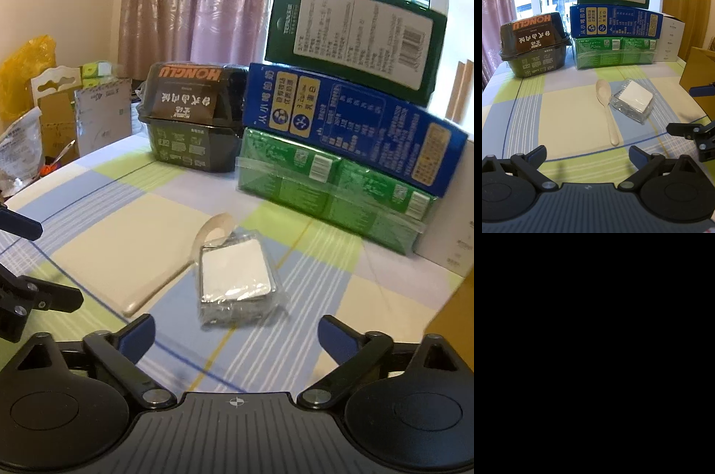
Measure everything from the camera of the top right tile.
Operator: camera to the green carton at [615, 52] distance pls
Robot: Roughly 349 millimetres
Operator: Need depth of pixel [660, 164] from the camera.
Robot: Roughly 83 millimetres
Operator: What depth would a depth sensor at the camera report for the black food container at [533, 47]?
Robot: Roughly 271 millimetres
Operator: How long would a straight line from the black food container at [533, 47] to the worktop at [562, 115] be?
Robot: Roughly 193 millimetres
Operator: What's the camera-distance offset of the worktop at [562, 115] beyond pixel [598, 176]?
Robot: Roughly 74 millimetres
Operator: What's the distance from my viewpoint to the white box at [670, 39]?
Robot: Roughly 374 millimetres
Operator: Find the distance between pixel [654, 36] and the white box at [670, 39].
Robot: Roughly 97 millimetres
